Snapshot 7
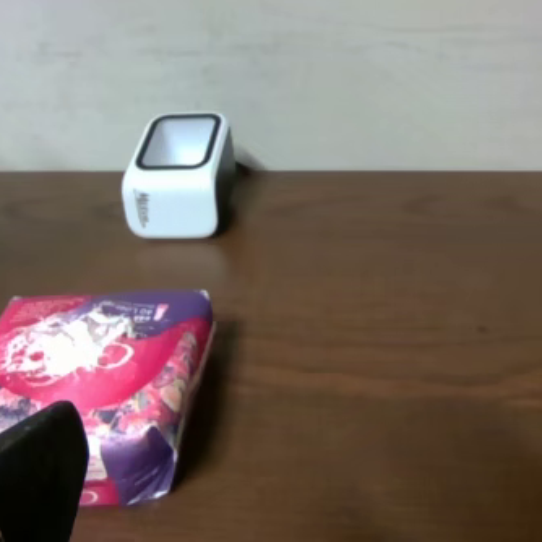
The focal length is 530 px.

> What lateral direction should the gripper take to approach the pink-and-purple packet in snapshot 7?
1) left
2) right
1) left
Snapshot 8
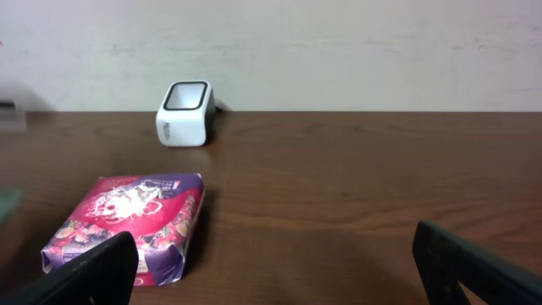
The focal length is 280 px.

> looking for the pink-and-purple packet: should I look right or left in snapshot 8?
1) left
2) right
1) left
